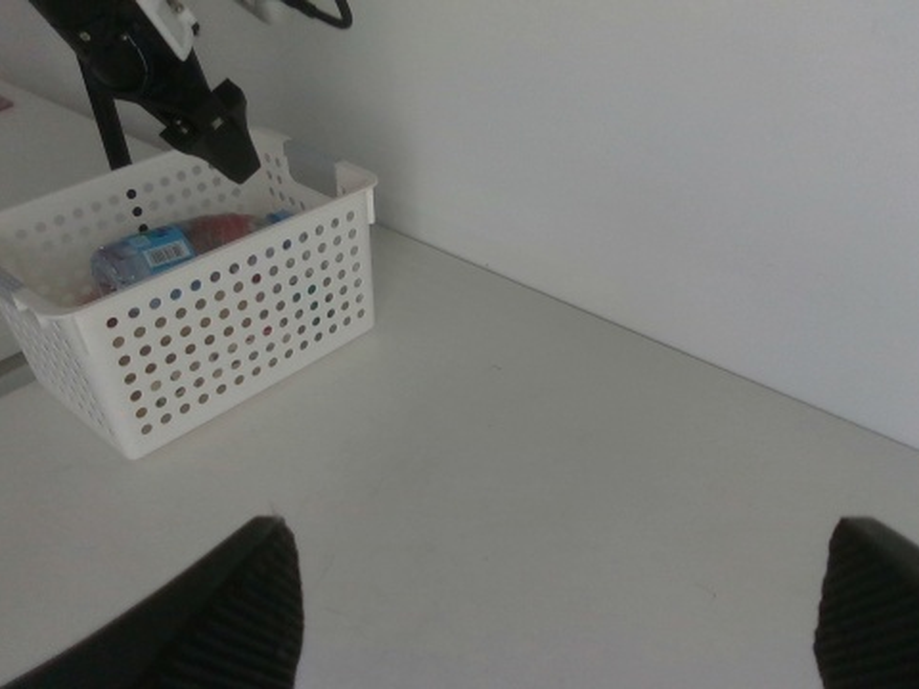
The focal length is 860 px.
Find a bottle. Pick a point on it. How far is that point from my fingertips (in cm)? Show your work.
Where the fingertips would meet: pixel (558, 582), depth ≈ 11.9 cm
Bottle: pixel (150, 251), depth ≈ 67.5 cm
Ahead = object depth − fingertip depth = 67.5 − 11.9 = 55.6 cm
Right of the fingertips ≈ -28.3 cm
Down from the fingertips ≈ -10.7 cm
Distance = √(ahead² + right² + down²) = √(55.6² + (-28.3)² + (-10.7)²) = 63.3 cm
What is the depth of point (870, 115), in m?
0.544
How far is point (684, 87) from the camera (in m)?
0.615
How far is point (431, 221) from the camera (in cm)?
87.5
